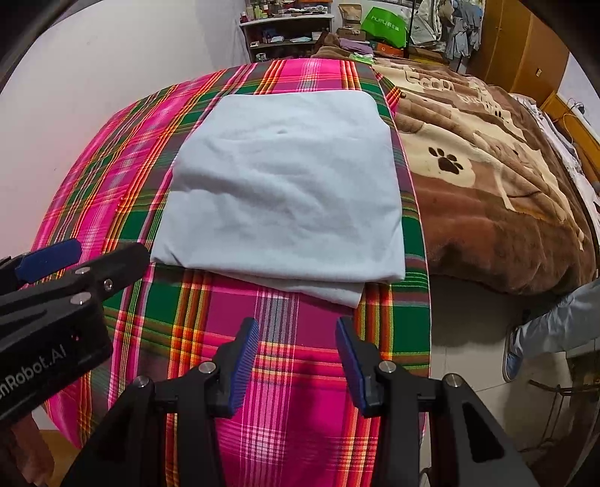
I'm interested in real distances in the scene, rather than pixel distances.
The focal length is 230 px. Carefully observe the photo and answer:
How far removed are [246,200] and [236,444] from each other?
0.637 ft

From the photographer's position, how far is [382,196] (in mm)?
168

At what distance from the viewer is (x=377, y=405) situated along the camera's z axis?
65 millimetres

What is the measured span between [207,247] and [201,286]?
1.38 inches

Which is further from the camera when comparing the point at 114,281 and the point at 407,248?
the point at 407,248

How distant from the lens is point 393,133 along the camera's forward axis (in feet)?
0.781

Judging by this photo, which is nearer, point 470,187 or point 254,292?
point 254,292

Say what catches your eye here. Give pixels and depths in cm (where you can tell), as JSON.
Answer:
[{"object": "green bag", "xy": [384, 24]}, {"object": "pale blue garment", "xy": [284, 198], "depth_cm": 17.3}]

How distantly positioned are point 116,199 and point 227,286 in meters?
0.239

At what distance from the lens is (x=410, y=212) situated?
192mm

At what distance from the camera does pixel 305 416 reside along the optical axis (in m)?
0.137

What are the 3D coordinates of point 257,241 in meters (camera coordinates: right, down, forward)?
(-0.031, -0.016, 0.176)

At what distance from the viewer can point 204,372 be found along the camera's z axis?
0.246 feet

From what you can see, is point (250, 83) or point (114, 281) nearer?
point (114, 281)

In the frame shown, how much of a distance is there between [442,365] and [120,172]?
1.114 metres

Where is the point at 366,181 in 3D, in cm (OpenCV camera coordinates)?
(5.5, -6.4, 16.9)

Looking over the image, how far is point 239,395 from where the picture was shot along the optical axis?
0.255 ft

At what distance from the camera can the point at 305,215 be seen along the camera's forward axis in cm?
17.1
